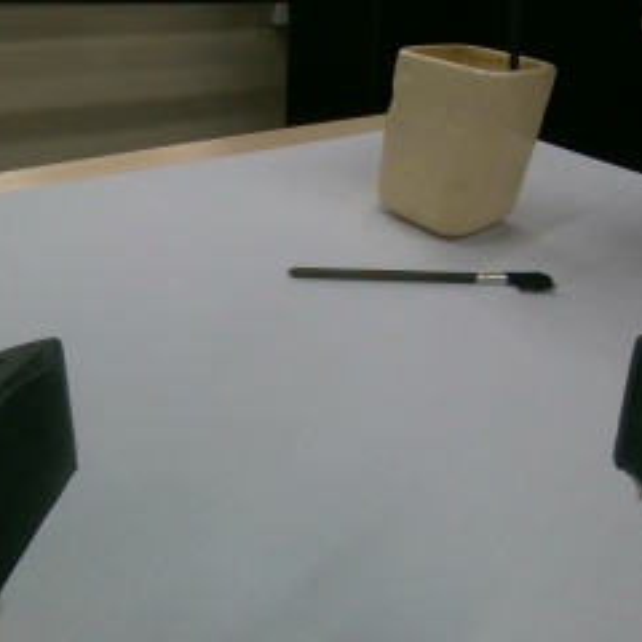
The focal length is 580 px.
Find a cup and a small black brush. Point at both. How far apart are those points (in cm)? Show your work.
Cup: at (469, 102), depth ≈ 34.3 cm
Small black brush: at (533, 282), depth ≈ 34.8 cm
Offset in the image plane ≈ 11.4 cm
Depth offset = 34.8 − 34.3 = 0.5 cm
Straight-line distance = √(offset in the image plane² + depth offset²) = √(11.4² + 0.5²) = 11.4 cm
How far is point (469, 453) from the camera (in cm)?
23.2
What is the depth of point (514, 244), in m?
0.400
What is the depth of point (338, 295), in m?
0.326
